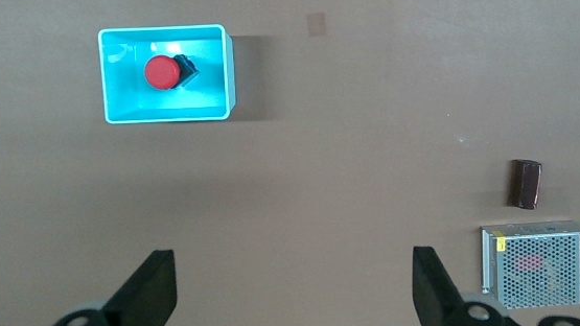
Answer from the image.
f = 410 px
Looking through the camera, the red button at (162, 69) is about 17 inches away.
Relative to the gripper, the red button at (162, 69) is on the left.
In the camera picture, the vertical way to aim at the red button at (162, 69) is up.
